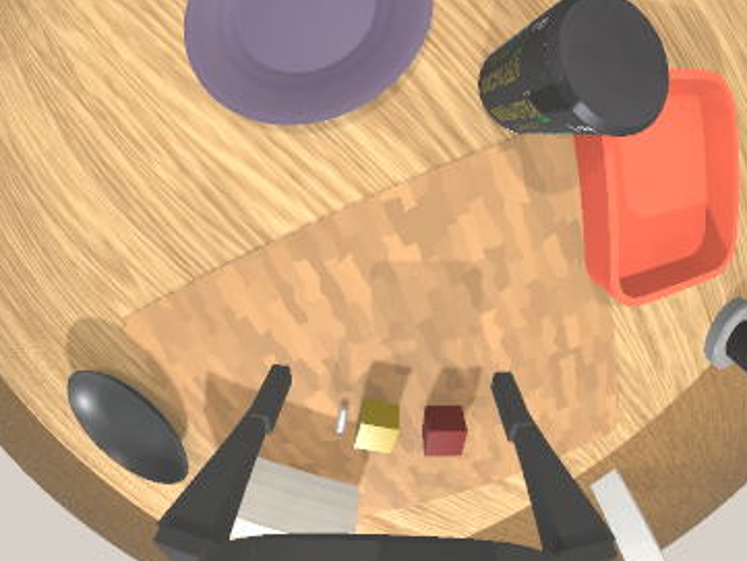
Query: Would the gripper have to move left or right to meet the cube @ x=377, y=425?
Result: The cube @ x=377, y=425? left.
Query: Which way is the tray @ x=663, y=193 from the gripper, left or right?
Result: The tray @ x=663, y=193? right.
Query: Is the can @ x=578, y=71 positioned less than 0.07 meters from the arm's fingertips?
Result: no
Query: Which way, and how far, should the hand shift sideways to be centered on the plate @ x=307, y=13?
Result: Best guess: 6.1 centimeters left.
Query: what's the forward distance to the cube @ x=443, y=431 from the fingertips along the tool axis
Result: The cube @ x=443, y=431 is 11.2 centimeters ahead.
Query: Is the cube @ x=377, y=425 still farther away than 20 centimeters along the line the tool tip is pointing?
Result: no
